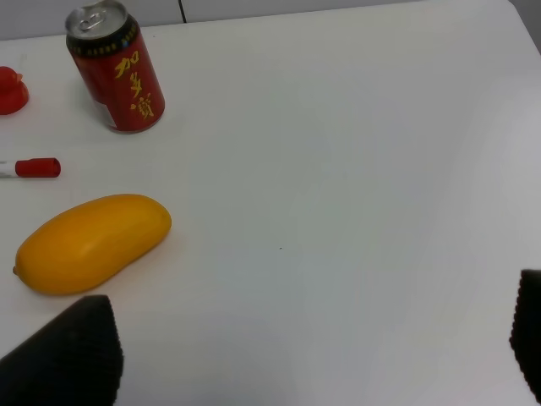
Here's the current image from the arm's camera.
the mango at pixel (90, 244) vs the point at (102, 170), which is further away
the point at (102, 170)

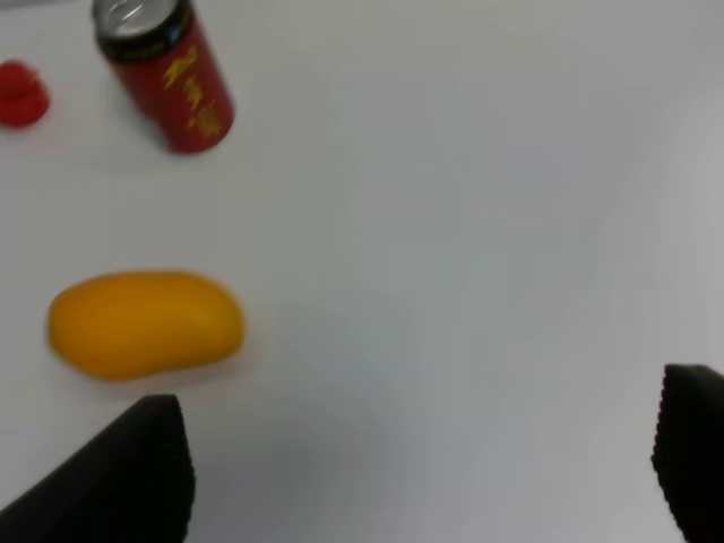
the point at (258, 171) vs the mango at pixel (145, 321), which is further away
the point at (258, 171)

